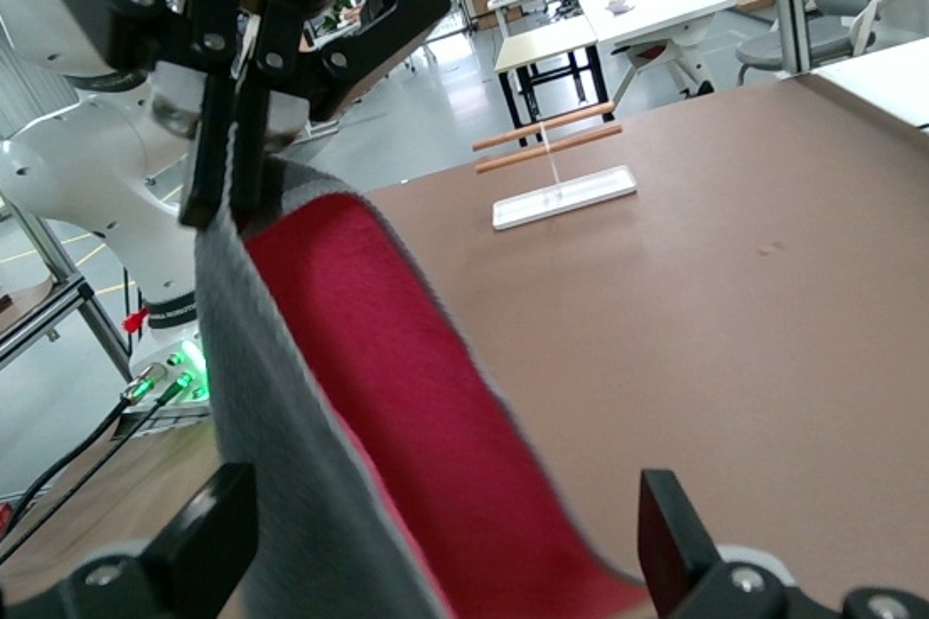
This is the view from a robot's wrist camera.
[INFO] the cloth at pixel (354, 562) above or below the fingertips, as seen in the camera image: below
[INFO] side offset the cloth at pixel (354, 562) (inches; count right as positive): -1.0
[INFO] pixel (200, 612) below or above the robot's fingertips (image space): below
